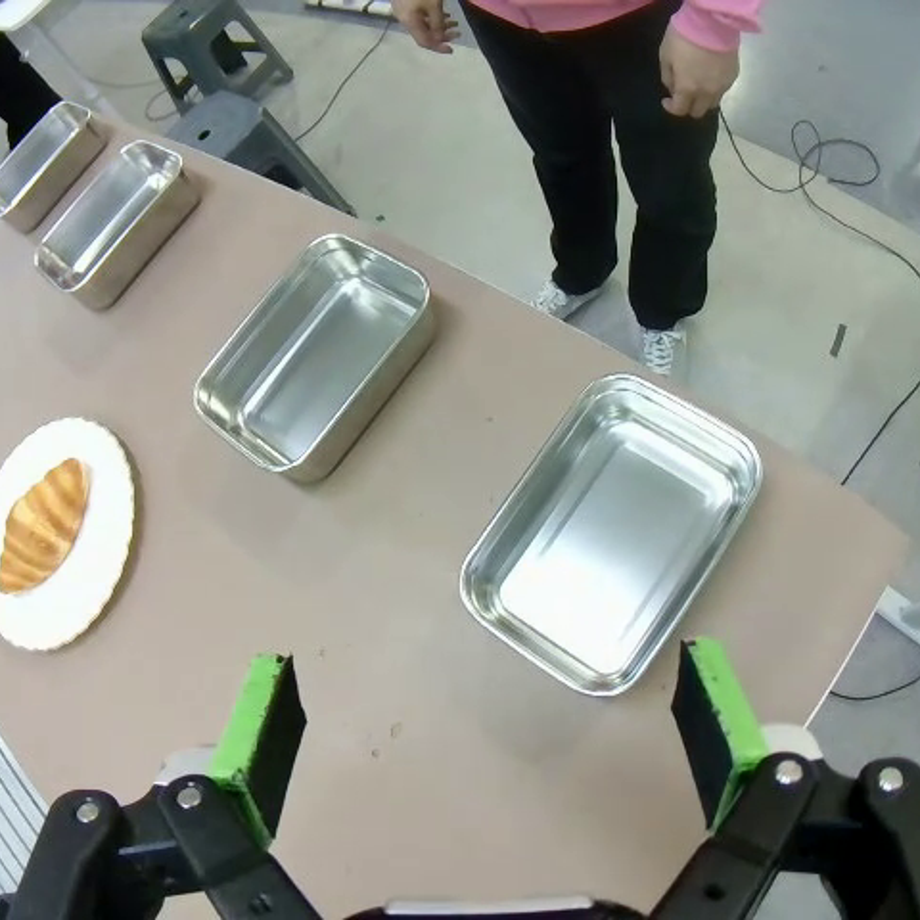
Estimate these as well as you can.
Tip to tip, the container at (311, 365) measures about 19 centimetres.
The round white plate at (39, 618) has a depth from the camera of 54 centimetres.
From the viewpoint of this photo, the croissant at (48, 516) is 54 centimetres away.
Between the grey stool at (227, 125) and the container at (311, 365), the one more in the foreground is the container.
